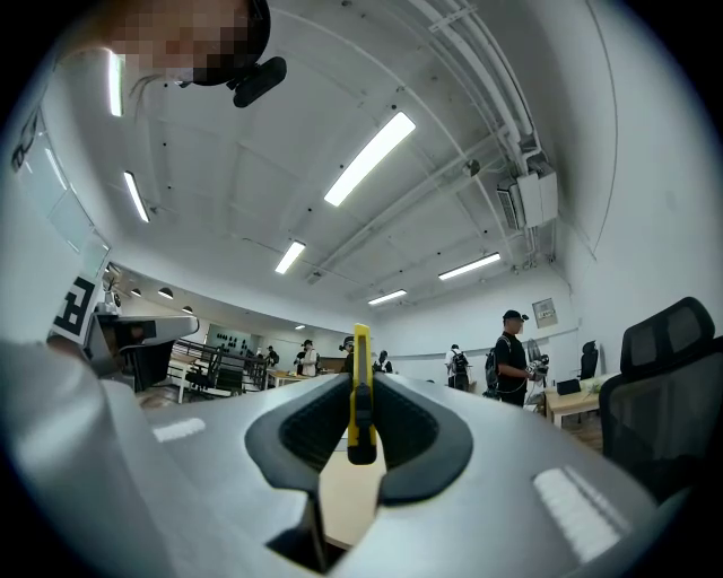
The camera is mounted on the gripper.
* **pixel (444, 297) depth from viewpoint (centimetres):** 473.9
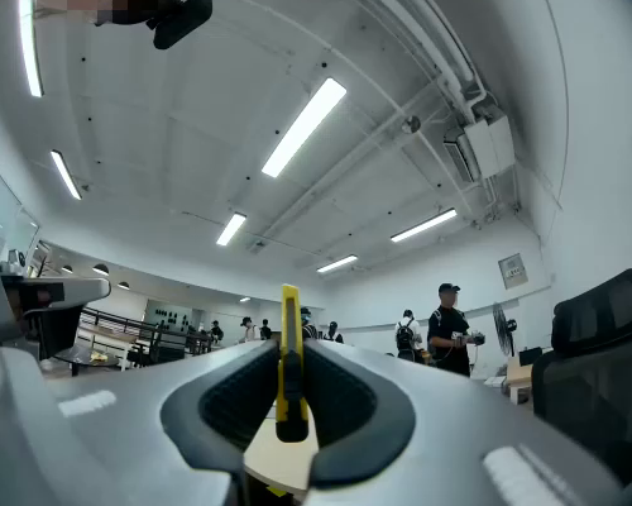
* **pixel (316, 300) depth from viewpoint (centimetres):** 641.4
